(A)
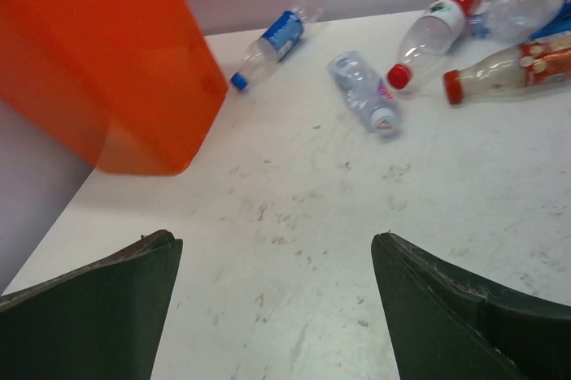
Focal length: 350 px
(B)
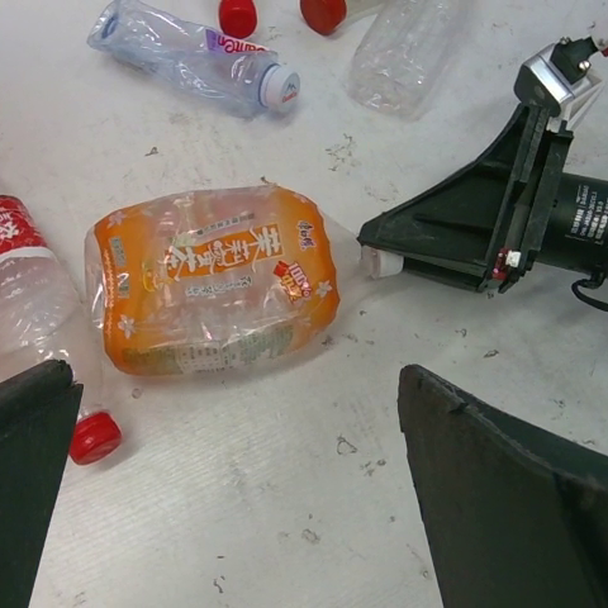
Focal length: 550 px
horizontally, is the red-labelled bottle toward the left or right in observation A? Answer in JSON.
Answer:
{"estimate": "right"}
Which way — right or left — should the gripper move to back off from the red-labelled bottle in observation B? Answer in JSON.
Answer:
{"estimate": "right"}
